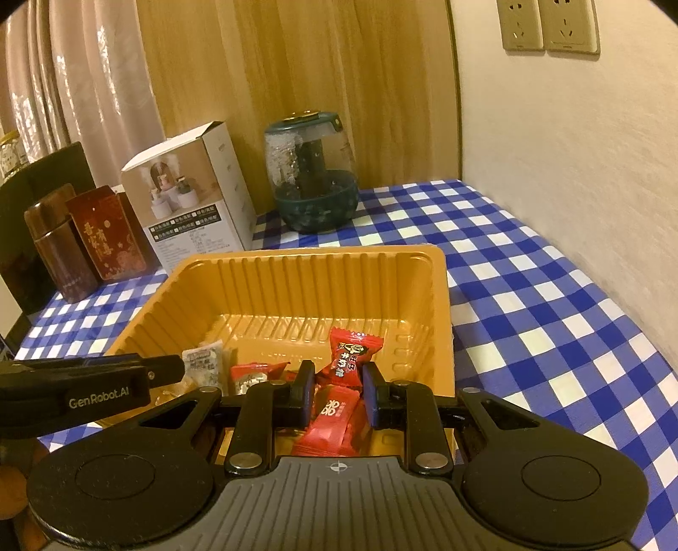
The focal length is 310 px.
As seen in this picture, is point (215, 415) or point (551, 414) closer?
point (215, 415)

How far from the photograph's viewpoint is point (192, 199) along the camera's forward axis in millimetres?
367

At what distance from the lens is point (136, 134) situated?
1.075m

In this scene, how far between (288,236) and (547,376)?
38.3cm

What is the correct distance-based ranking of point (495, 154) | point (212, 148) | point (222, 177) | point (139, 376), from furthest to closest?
point (495, 154), point (222, 177), point (212, 148), point (139, 376)

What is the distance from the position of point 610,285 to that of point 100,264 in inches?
28.84

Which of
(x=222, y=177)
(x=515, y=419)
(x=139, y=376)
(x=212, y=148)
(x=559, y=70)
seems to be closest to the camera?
(x=515, y=419)

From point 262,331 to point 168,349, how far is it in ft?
0.326

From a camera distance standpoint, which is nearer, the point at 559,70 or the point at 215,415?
the point at 215,415

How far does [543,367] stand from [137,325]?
1.186 ft

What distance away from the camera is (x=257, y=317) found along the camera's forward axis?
13.08 inches

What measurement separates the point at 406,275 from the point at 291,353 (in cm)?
12.5

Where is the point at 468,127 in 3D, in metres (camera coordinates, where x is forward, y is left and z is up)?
(0.476, -0.231, 0.295)

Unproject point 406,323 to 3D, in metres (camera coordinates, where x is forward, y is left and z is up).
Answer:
(0.288, -0.062, -0.028)

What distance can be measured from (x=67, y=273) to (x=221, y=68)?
42.8cm

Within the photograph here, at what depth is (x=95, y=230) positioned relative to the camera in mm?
392

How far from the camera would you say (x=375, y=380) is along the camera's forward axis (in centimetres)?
11.0

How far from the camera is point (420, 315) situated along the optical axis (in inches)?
10.12

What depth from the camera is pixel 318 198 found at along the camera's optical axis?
0.411 meters

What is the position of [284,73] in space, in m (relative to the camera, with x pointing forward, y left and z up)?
(0.406, 0.086, 0.343)

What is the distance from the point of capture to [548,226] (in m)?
0.352

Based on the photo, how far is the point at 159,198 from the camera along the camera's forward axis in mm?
359

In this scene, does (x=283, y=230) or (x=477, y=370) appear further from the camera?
(x=283, y=230)
